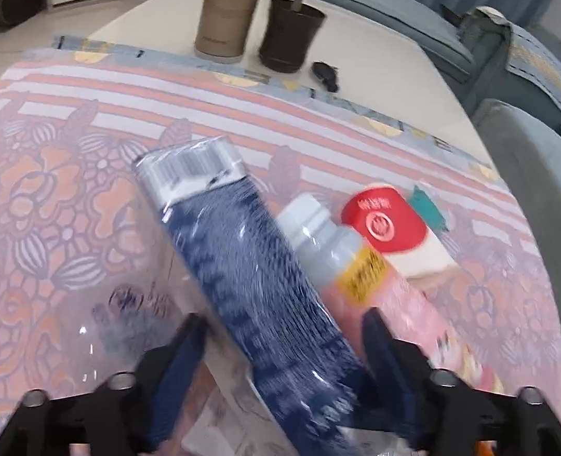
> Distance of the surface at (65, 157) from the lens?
216 millimeters
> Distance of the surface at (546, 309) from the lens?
278 millimeters
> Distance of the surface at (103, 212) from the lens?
201 millimeters
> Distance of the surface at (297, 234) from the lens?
141 millimeters
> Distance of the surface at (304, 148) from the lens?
302 millimeters
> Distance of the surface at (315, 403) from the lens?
92 millimeters
